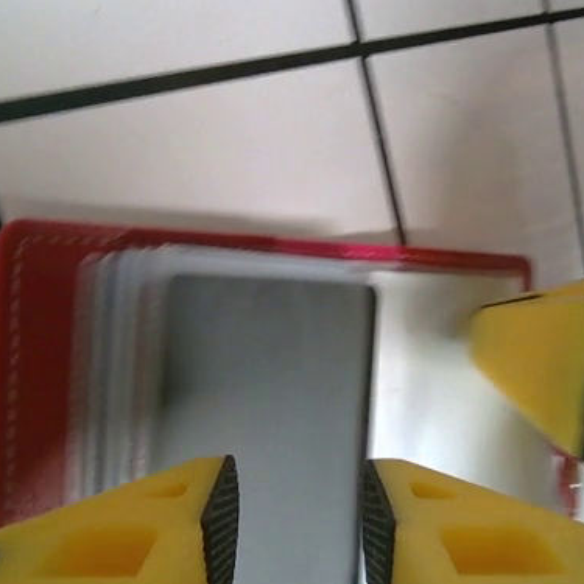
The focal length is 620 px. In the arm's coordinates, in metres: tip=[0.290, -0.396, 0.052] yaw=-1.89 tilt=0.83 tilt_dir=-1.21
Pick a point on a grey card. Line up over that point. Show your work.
Grey card: at (265, 383)
Spot straight below the gripper: (185, 440)
Error right in the image ≈ 0.018 m
Error up in the image ≈ 0.009 m
Image right, in the arm's axes = (cos(yaw), sin(yaw)) = (cos(-1.89), sin(-1.89)) = (-0.314, -0.949)
Image up, in the arm's axes = (-sin(yaw), cos(yaw)) = (0.949, -0.314)
Move = error right × image right + error up × image up = 0.018 × (-0.314, -0.949) + 0.009 × (0.949, -0.314) = (0.003, -0.020) m
New position = tip + move = (0.290, -0.396) + (0.003, -0.020) = (0.293, -0.416) m
Distance to move = √(0.003² + (-0.020)²) = 0.02022 m
Already lined up (within 0.02 m)? 0.02022 ≥ 0.02, so no
